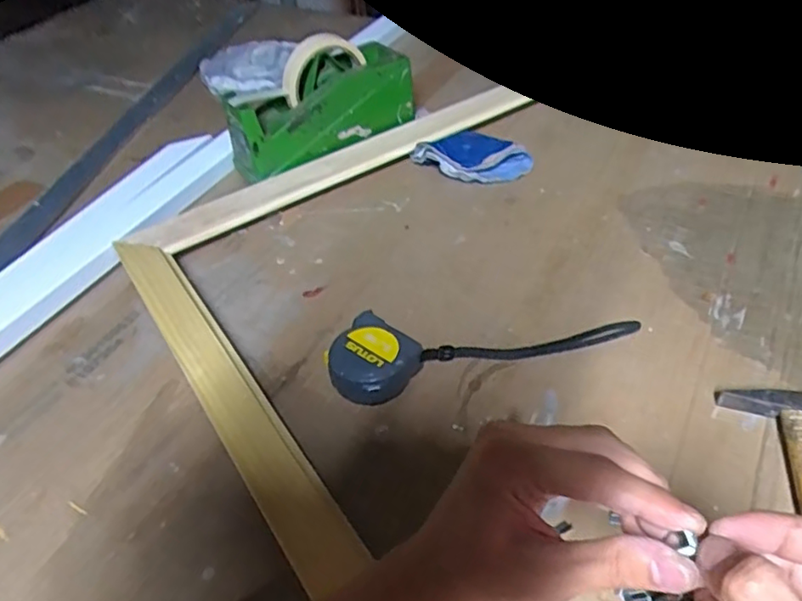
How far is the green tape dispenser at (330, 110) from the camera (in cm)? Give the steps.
Edges: (229, 132), (409, 60)
Physical span ≈ 20.9 cm
Apparent span = sqrt((409 - 229)^2 + (132 - 60)^2) = 194 px
Focal length ≈ 610 px
Distance = focal length * physical span / apparent span = 610 * 20.9 / 194 = 65.7 cm
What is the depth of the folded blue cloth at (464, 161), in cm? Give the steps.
Edges: (420, 143), (528, 172)
Physical span ≈ 11.9 cm
Apparent span = sqrt((528 - 420)^2 + (172 - 143)^2) = 112 px
Distance = focal length * physical span / apparent span = 610 * 11.9 / 112 = 64.8 cm
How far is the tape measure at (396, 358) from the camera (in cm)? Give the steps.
Edges: (354, 318), (641, 328)
Physical span ≈ 22.4 cm
Apparent span = sqrt((641 - 354)^2 + (328 - 318)^2) = 287 px
Distance = focal length * physical span / apparent span = 610 * 22.4 / 287 = 47.6 cm
